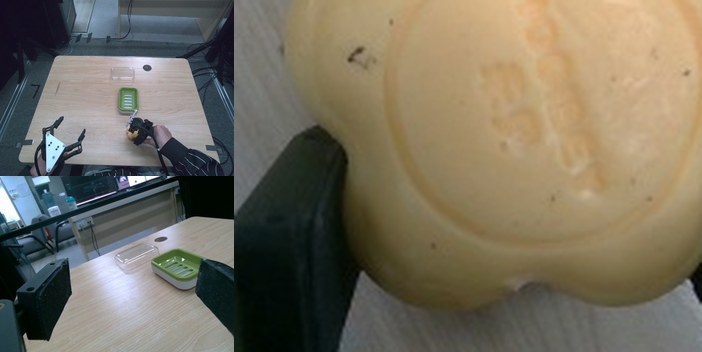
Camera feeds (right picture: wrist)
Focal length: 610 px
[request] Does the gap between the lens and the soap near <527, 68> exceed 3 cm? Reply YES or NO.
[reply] YES
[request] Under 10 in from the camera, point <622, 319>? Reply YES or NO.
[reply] YES
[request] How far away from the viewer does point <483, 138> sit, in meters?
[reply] Looks like 0.064 m.
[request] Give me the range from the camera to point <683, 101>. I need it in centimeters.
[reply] Its depth is about 6.4 cm.
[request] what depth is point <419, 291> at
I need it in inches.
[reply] Maybe 2.9 in.
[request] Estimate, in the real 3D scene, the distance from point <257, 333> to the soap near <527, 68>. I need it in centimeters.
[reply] roughly 4.1 cm
